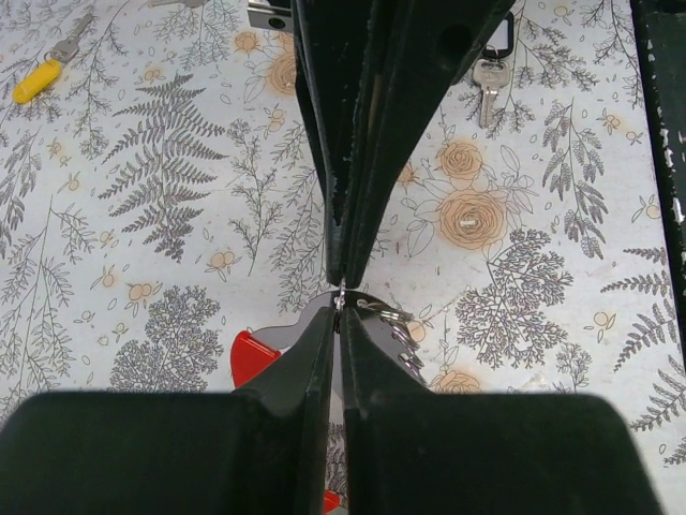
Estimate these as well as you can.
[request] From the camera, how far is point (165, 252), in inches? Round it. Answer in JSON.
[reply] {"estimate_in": 11}
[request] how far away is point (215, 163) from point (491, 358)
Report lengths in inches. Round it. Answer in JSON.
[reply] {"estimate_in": 9}
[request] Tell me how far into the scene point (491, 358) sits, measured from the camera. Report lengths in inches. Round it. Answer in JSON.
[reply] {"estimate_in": 9}
